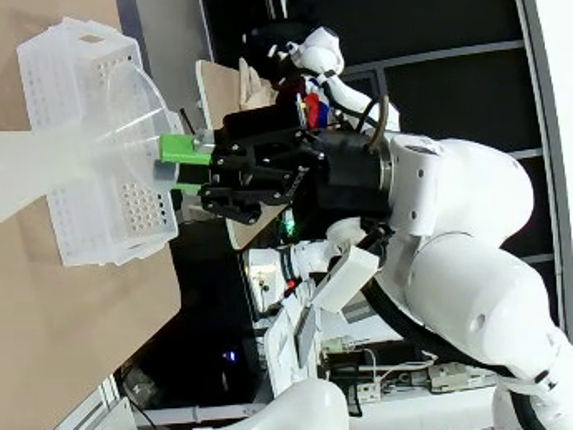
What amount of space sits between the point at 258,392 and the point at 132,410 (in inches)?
77.54

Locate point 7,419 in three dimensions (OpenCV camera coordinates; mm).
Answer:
(-265, 188, 502)

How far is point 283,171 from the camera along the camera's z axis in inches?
18.41

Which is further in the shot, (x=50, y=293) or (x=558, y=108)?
(x=558, y=108)

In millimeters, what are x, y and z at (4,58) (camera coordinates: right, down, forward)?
(-313, -182, 611)

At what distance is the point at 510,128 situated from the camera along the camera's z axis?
15.647 ft

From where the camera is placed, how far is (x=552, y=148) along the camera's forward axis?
4579mm

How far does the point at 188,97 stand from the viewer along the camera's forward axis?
4225 mm

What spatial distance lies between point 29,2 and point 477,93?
4581 mm

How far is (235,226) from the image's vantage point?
1.878 m

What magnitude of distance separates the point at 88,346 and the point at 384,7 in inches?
183.36

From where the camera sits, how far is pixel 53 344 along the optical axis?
0.609m

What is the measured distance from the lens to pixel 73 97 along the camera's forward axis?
63.0 centimetres

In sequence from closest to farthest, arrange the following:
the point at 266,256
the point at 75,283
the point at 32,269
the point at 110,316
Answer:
the point at 32,269, the point at 75,283, the point at 110,316, the point at 266,256

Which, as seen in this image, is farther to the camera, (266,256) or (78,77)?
(266,256)

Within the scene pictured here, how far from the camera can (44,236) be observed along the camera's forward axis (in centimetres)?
63.7

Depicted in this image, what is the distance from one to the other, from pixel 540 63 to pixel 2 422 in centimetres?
482.4

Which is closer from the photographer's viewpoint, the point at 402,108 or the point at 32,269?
the point at 32,269

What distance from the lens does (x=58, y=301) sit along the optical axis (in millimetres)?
640

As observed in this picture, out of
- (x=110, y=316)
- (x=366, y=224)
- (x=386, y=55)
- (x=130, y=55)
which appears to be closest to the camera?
(x=366, y=224)

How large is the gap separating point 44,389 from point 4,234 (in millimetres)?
166

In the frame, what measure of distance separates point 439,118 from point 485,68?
1.915 ft

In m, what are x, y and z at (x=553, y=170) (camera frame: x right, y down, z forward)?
(2.194, -0.411, 4.620)
